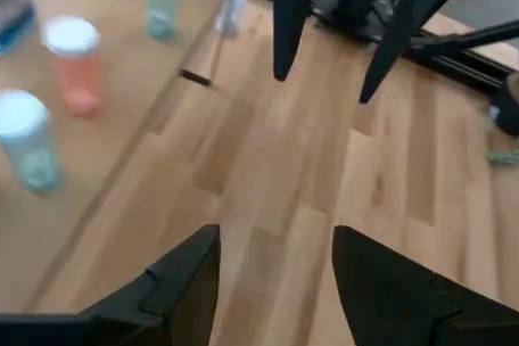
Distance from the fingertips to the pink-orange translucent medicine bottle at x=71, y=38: 6.8 inches.
